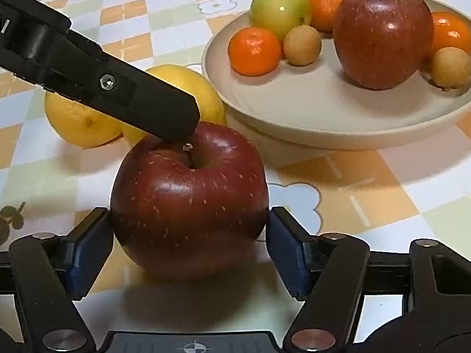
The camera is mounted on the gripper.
In this image, is the red apple narrower than 24 mm? no
Which sits in front relative to the camera, the red apple or the beige plate? the red apple
